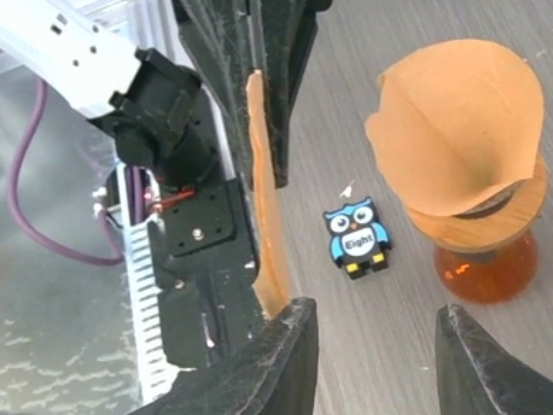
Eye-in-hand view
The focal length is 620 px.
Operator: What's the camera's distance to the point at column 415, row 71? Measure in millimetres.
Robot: 371 mm
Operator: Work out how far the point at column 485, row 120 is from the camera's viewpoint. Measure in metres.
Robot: 0.385 m
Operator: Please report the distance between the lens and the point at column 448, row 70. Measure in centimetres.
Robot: 37.1 cm
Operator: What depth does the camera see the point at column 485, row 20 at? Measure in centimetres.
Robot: 64.6 cm
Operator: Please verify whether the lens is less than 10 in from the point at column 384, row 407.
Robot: nope
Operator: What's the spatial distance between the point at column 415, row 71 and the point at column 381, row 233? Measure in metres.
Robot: 0.210 m
